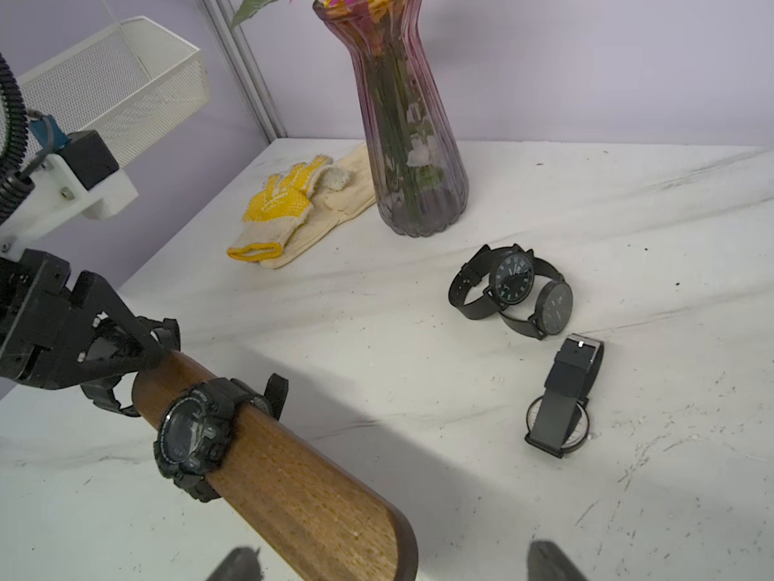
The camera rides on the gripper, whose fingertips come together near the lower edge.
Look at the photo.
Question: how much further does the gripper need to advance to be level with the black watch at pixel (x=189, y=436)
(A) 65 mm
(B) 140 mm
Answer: B

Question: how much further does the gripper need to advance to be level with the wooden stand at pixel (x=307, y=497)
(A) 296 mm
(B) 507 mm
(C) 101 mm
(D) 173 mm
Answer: C

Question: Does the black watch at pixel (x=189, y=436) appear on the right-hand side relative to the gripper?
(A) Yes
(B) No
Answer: B

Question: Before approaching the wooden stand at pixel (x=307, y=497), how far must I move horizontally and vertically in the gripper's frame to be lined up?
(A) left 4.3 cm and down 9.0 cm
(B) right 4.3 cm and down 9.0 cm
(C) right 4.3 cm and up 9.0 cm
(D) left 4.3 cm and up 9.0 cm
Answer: A

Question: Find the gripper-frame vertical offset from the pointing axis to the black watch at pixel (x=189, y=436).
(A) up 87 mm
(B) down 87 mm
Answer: B

